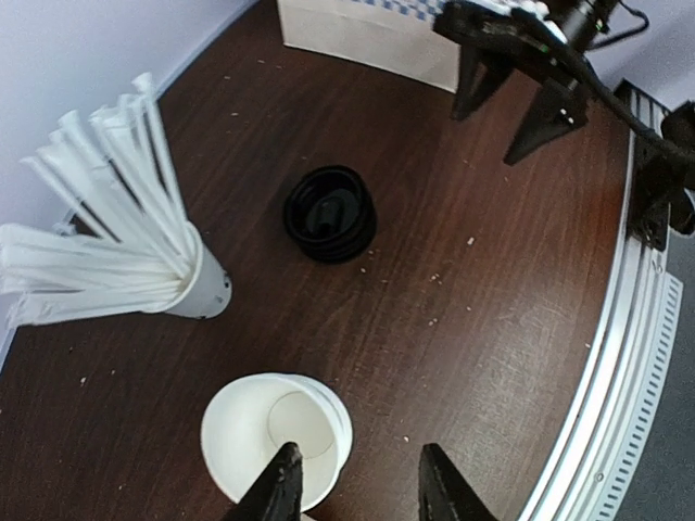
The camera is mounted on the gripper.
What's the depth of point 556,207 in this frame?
40.4 cm.

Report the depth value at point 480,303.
37.5 cm.

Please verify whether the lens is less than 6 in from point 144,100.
No.

